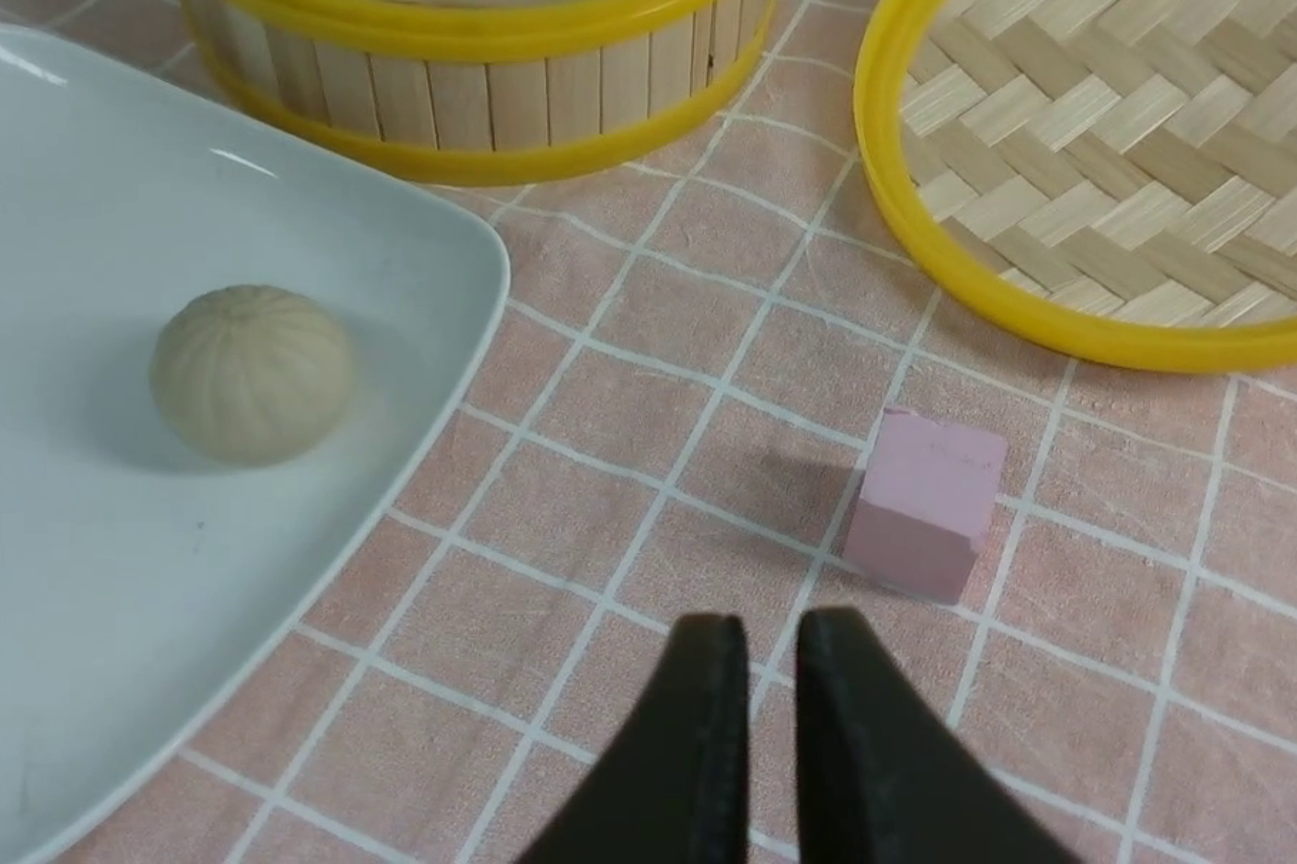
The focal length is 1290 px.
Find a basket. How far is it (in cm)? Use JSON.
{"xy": [492, 39], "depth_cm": 40.6}
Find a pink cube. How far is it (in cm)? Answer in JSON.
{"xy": [917, 538], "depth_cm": 34.0}
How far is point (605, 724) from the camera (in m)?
0.33
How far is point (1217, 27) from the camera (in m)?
0.47
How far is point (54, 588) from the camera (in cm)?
34.0
